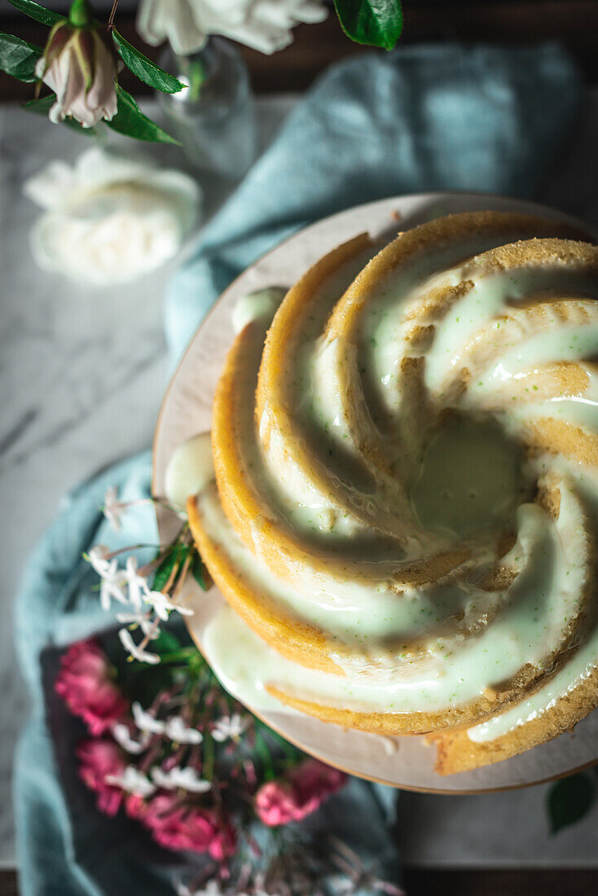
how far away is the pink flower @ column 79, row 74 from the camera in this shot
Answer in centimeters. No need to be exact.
~43 cm
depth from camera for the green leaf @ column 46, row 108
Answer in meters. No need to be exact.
~0.48 m
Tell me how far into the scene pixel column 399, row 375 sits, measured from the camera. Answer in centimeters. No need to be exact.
~46 cm
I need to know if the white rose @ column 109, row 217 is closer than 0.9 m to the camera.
Yes
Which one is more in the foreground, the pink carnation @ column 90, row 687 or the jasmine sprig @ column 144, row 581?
The jasmine sprig
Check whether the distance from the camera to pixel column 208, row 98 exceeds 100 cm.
No
